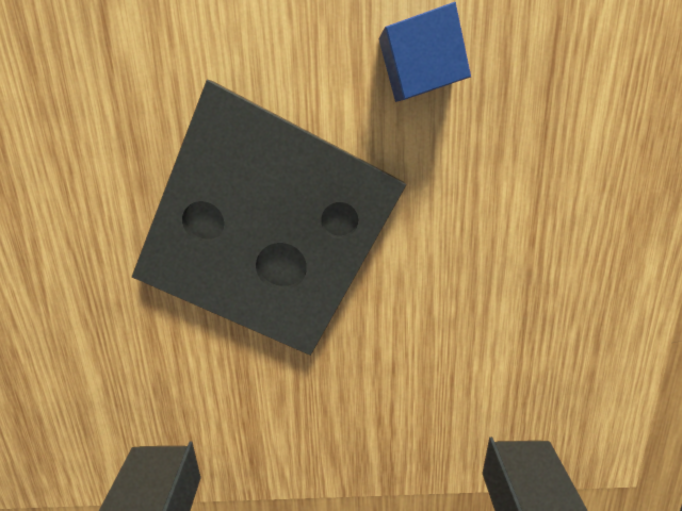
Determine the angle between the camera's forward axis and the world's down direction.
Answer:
19 deg
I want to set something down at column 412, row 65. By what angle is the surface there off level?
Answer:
0 deg
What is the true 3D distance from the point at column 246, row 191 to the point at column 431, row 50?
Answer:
4 inches
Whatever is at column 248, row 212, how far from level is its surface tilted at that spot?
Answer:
0 deg
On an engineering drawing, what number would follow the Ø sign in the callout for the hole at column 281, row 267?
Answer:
1 inch
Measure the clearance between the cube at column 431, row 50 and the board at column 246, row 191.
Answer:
1 inch
